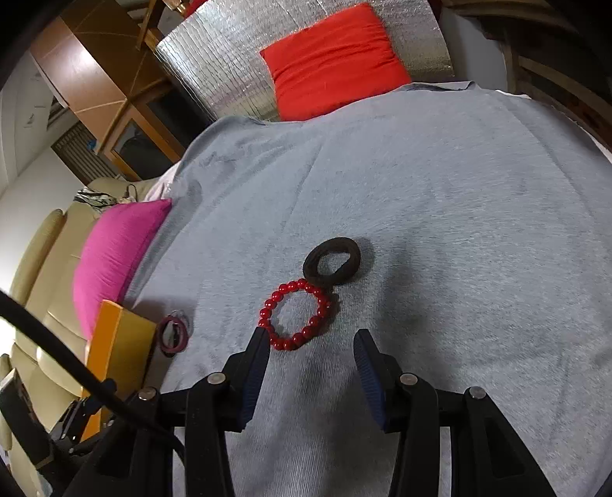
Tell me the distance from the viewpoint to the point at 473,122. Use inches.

9.4 inches

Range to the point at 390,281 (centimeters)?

16.8 centimeters

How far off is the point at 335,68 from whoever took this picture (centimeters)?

52.7 centimeters

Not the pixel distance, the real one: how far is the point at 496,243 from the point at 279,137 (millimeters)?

464 millimeters

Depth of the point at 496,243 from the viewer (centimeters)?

14.2 centimeters

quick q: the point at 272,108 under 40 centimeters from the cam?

no

